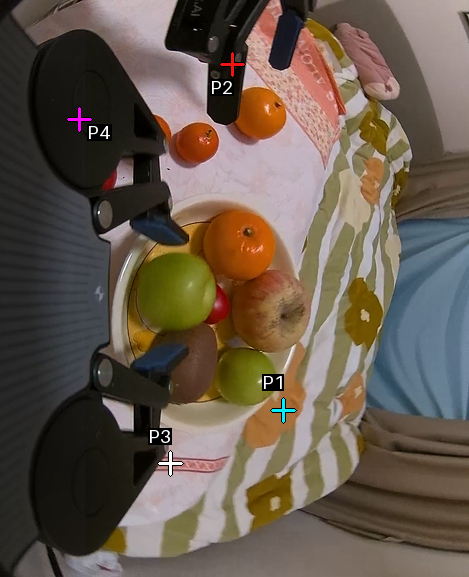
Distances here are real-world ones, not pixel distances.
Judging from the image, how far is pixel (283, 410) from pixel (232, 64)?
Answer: 0.672 m
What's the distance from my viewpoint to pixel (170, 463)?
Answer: 0.210 m
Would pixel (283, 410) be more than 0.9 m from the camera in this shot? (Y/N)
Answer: N
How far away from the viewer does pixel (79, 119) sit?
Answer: 0.040 m
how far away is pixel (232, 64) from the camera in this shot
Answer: 0.087 m
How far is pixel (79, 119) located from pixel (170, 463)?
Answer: 0.265 m
